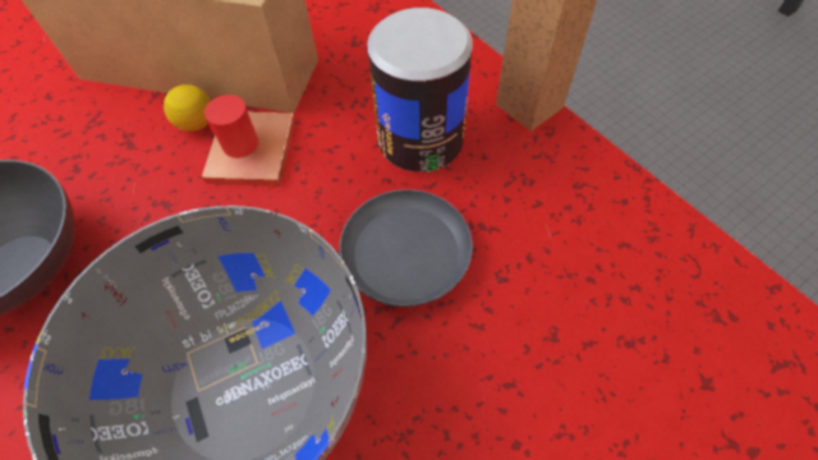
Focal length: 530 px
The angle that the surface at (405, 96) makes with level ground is 90 degrees.
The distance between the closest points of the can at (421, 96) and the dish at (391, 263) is 3 cm.
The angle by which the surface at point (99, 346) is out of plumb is 25 degrees.
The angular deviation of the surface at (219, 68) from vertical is 0 degrees.
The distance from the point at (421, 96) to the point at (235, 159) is 18 cm.
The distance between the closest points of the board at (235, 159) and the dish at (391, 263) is 8 cm.
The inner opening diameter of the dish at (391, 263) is 10 cm.
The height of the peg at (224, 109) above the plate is 4 cm.
